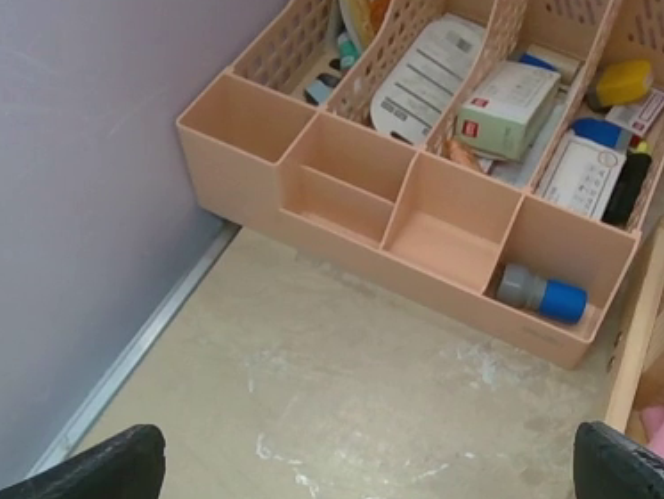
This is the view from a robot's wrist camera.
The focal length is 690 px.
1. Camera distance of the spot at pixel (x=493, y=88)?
Around 57.3 centimeters.
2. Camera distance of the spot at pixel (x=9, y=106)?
Around 38.4 centimeters.
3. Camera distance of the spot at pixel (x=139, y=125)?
Around 48.5 centimeters.
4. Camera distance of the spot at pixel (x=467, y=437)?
Around 45.9 centimeters.
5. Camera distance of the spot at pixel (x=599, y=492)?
Around 12.0 centimeters.
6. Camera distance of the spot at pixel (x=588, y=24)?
Around 63.6 centimeters.
